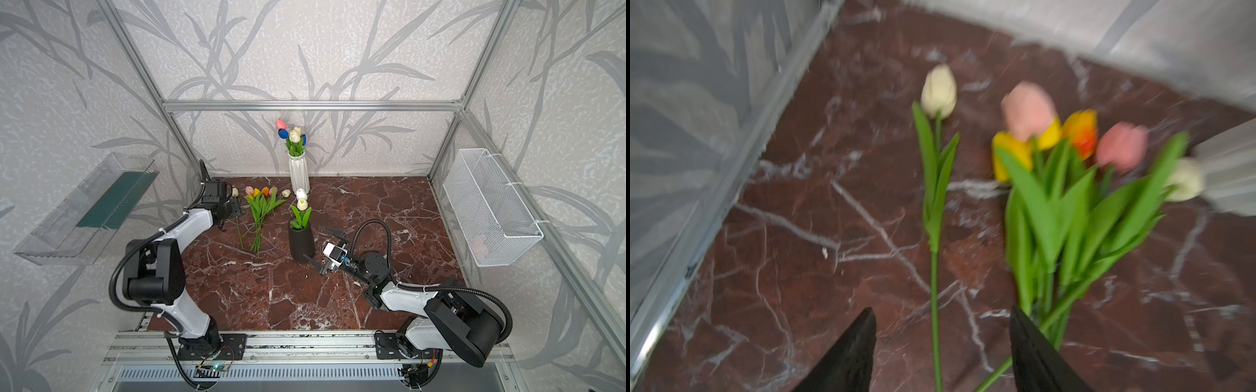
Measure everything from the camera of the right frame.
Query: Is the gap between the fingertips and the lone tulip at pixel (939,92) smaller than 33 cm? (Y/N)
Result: Y.
